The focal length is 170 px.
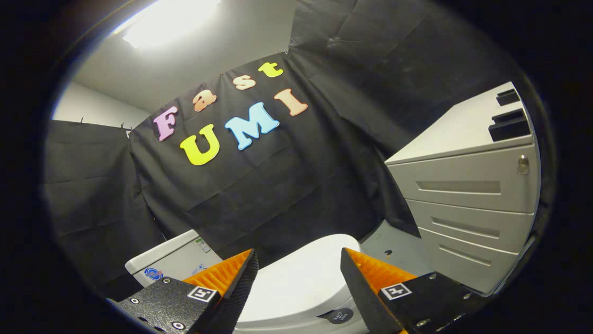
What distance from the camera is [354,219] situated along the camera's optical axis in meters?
1.314

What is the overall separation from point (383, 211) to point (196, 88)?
7.724ft

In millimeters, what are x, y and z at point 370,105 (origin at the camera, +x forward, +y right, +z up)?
(1008, 493, 476)

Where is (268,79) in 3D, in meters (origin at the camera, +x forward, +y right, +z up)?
(1.506, -0.287, 1.019)

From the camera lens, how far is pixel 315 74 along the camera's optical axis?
4.022ft

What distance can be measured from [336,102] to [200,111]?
1.273 m

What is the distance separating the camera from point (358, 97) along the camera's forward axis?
1.047m

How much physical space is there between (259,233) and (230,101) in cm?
138.3

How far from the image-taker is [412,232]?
0.889 m

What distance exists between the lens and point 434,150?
240 millimetres

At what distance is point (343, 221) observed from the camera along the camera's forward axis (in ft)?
4.257

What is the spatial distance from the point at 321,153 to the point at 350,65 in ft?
2.717

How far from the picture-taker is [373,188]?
133.0 centimetres

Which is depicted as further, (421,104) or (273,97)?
(273,97)

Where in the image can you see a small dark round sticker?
(340, 315)

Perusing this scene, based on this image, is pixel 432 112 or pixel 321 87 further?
pixel 321 87

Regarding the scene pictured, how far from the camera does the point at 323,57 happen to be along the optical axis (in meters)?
1.034

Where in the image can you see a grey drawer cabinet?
(467, 192)

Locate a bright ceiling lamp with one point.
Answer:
[171,16]

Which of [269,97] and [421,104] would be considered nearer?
[421,104]
